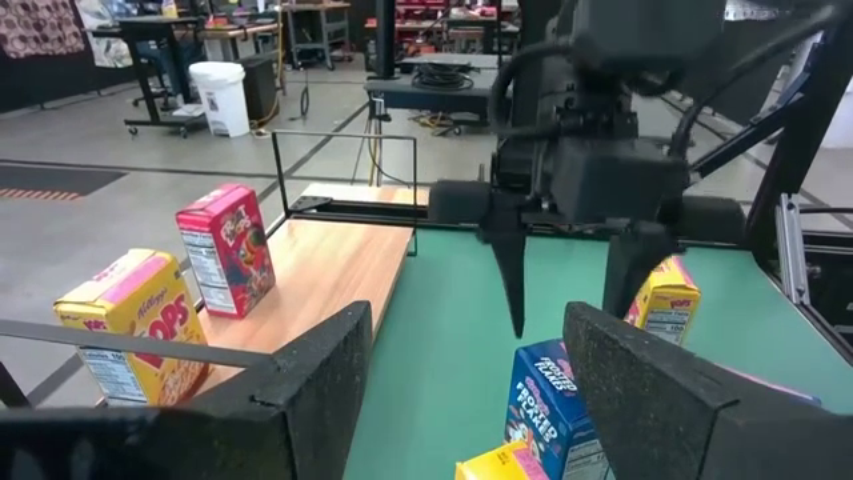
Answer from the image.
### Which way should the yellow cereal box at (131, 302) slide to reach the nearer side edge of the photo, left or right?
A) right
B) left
B

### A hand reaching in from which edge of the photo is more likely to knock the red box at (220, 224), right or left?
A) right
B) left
B

